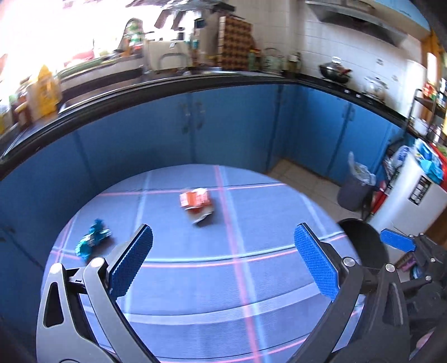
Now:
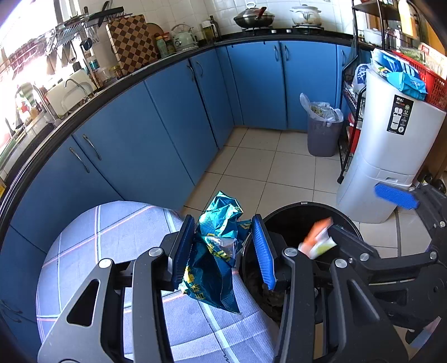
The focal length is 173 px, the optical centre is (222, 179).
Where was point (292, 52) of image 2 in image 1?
[356, 115]
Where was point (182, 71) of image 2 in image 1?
[272, 92]
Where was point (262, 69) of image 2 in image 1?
[328, 119]
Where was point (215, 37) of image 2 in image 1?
[295, 72]
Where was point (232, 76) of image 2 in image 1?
[300, 114]
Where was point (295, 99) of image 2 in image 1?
[343, 154]
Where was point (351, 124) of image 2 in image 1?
[381, 189]
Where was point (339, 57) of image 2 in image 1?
[388, 133]
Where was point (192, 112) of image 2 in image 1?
[266, 130]
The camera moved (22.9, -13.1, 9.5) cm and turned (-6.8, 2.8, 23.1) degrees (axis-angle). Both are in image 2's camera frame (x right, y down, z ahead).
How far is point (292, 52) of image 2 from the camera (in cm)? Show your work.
Match in image 1: (356, 115)
Lens distortion: too large to triangulate
Estimated depth: about 80.1 cm
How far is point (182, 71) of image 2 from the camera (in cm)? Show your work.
Match in image 1: (272, 92)
Lens distortion: too large to triangulate
Estimated depth: about 76.4 cm
